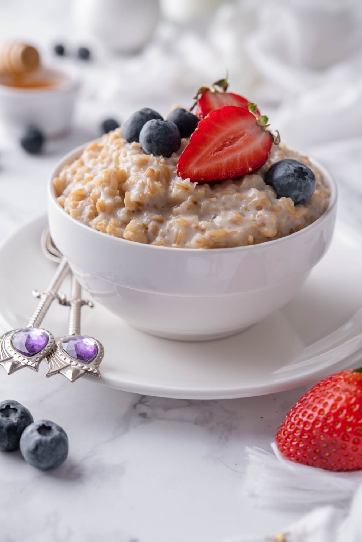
Query: Tell me how far into the scene the white bowl at 189,274 sits, measured from the camera. Answer in cm. Leave out the unit.
Result: 35.6
Query: If I'm looking through this camera, how far away is the blueberry at 44,445 (cm)? Leave out the unit.
Result: 33.3
Query: How far is the blueberry on oatmeal at 291,180 from me, looking through this camera (cm)? Leave out the unit.
Result: 37.1
Query: Compute the depth of the point at 1,309 in camera coordinates. Answer in cm. Leave out the unit.
Result: 39.9
Query: Distance of the sliced strawberry half at 225,146 from camera < 47 cm?
Result: yes
Query: For this image, is the point at 323,423 less than 16 cm away from the camera?
Result: no
Query: Estimate how far from the lens the point at 148,422 is. Answer in cm. Leave out the unit.
Result: 36.2
Query: Can you estimate how far the sliced strawberry half at 225,146 is from the blueberry on oatmeal at 291,180 (cm)? Leave out the unit.
Result: 3.1
